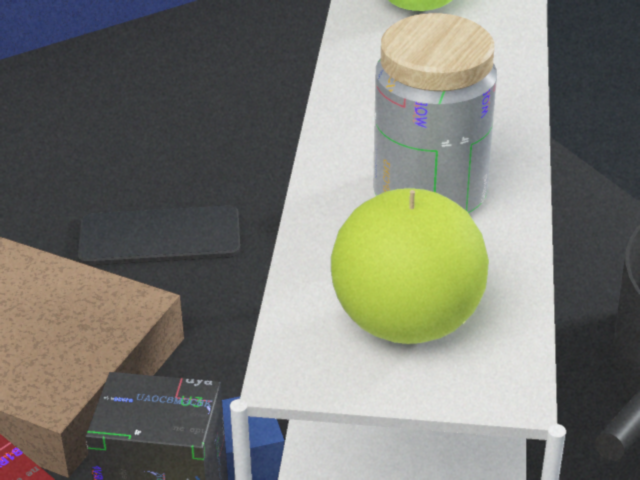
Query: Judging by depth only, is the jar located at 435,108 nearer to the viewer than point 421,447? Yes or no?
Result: Yes.
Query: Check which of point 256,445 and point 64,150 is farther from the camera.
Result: point 64,150
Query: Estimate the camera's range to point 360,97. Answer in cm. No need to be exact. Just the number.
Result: 90
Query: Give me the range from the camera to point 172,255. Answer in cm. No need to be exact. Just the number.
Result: 133
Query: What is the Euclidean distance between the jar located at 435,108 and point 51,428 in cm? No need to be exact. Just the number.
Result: 49
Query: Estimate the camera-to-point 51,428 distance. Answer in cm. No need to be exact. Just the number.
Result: 108
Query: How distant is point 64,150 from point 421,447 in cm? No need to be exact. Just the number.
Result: 72
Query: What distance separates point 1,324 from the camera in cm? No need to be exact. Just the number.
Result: 118
